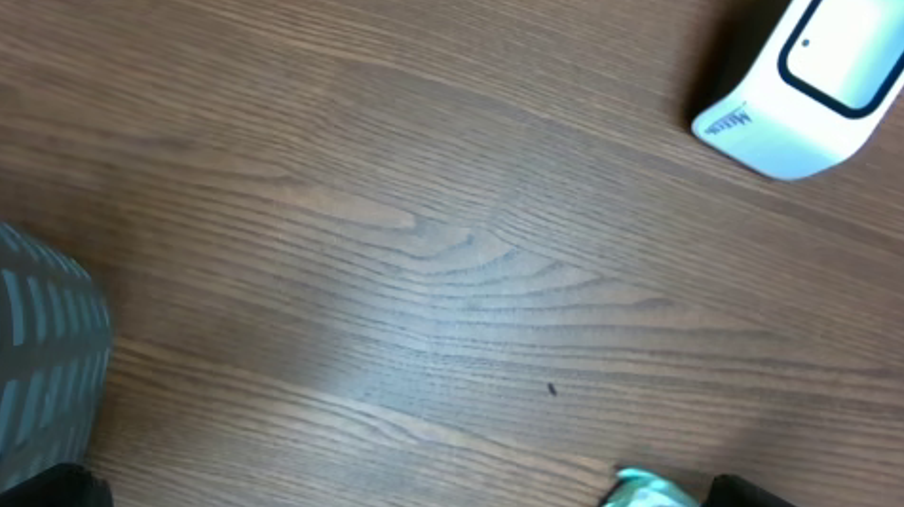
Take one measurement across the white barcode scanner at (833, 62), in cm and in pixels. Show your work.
True span ≈ 10.2 cm
Edges: (751, 9), (891, 100)
Apparent span = √((891 − 751)² + (100 − 9)²) = 167 px
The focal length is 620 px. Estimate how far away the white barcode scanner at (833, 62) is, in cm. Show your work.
Distance from the camera = focal length × true span / apparent span = 620 × 10.2 / 167 = 37.9 cm
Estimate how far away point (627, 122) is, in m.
0.422
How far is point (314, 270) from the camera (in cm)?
38.6
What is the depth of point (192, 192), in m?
0.376
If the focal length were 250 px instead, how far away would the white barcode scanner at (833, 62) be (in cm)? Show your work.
Distance from the camera = focal length × true span / apparent span = 250 × 10.2 / 167 = 15.3 cm
